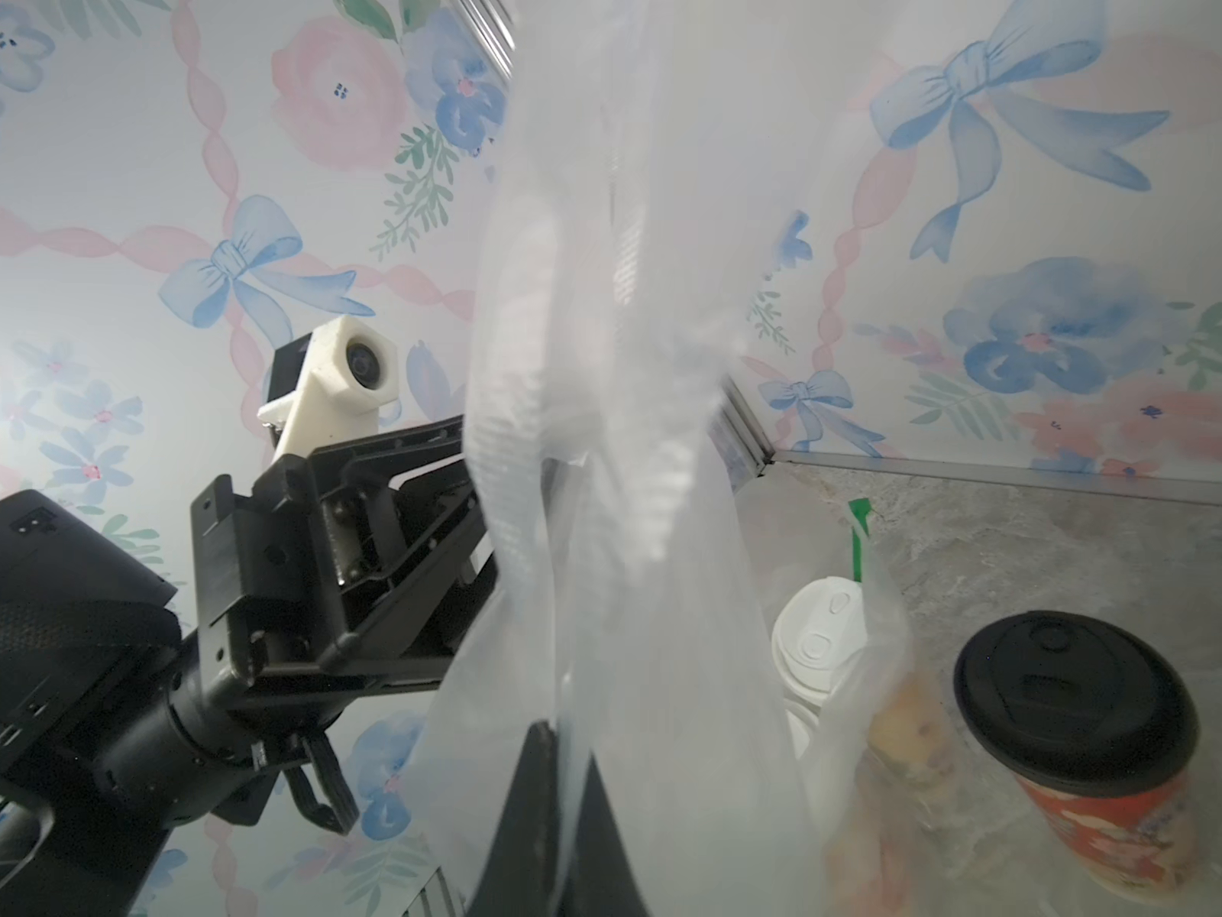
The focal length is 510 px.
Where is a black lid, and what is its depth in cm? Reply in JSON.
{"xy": [1076, 704], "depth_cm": 24.9}
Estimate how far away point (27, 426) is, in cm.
44.8
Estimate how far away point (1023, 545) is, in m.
0.491
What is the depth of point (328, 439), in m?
0.203
